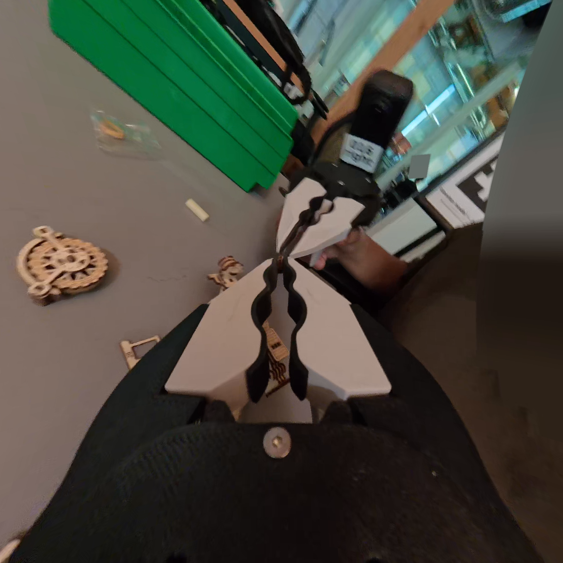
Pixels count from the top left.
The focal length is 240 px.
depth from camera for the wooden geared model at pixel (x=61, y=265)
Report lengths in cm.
13.4 cm
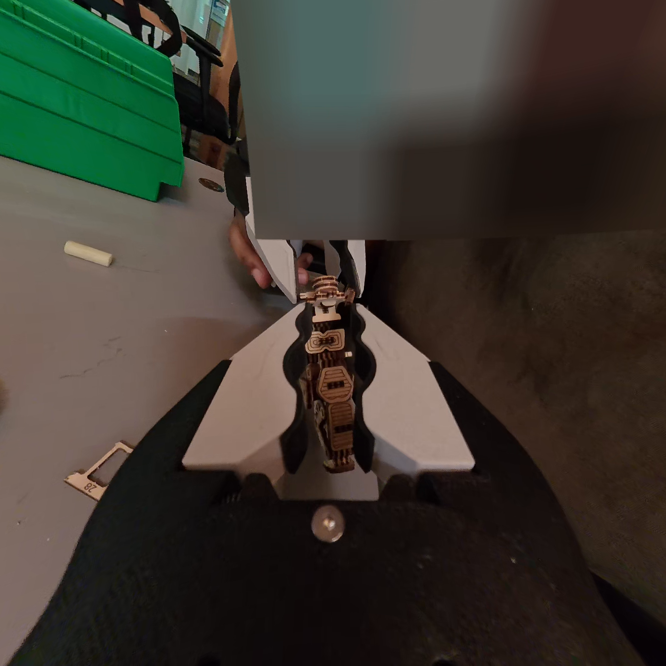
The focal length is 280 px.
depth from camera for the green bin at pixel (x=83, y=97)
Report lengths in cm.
21.9 cm
